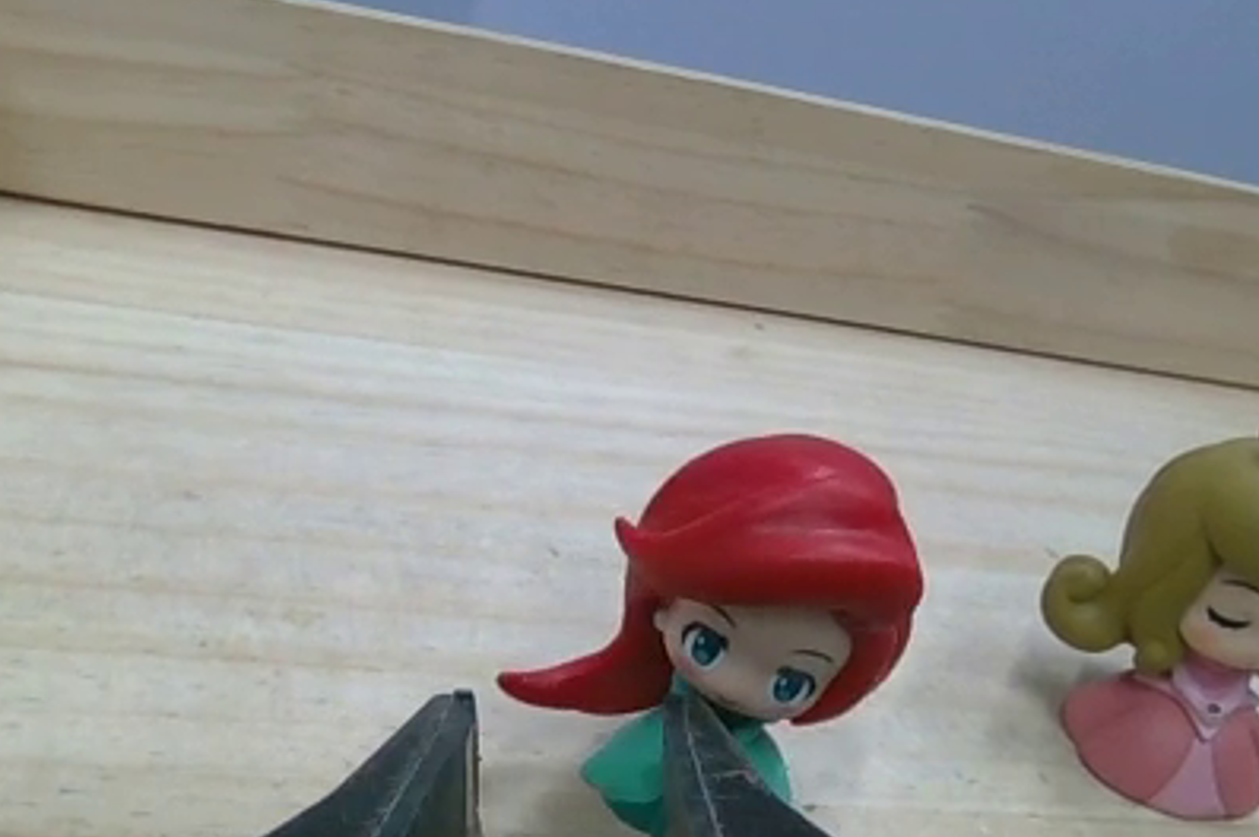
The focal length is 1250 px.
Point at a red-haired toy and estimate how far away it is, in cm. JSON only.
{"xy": [772, 553], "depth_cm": 13.1}
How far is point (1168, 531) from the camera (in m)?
0.176
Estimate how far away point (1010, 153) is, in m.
0.301
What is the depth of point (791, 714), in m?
0.146
